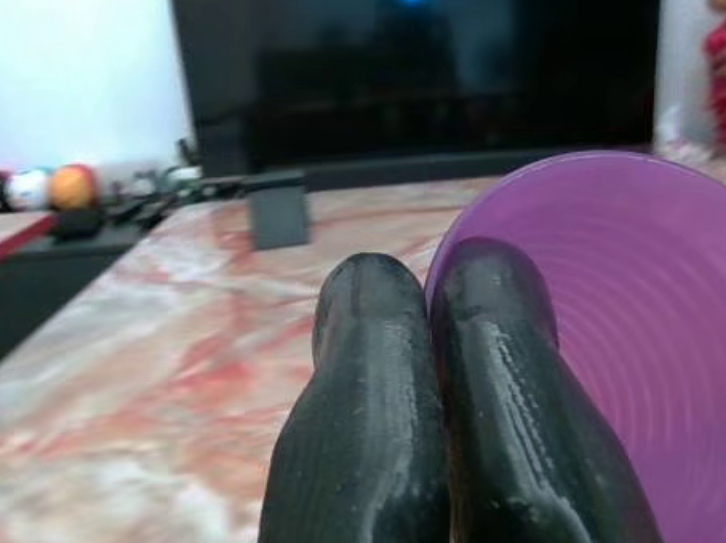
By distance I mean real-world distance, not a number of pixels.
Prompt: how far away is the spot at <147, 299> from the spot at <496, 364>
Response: 55.5 centimeters

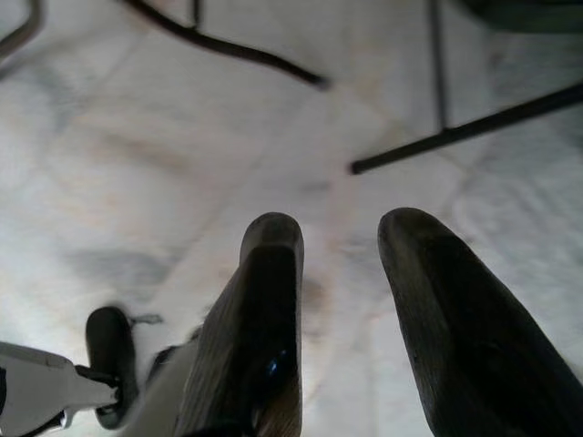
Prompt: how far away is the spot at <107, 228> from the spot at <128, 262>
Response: 6.9 centimeters

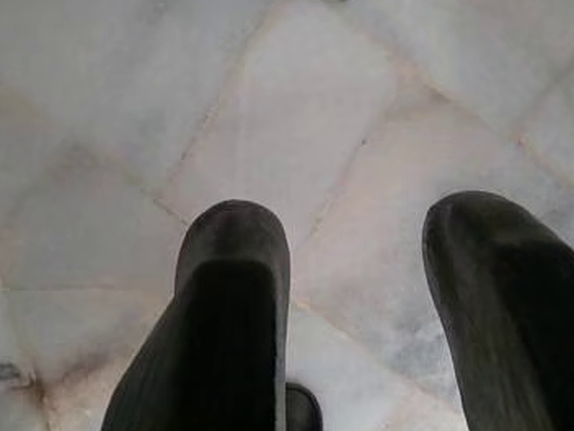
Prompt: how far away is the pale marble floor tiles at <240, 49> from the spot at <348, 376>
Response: 32.9 centimeters

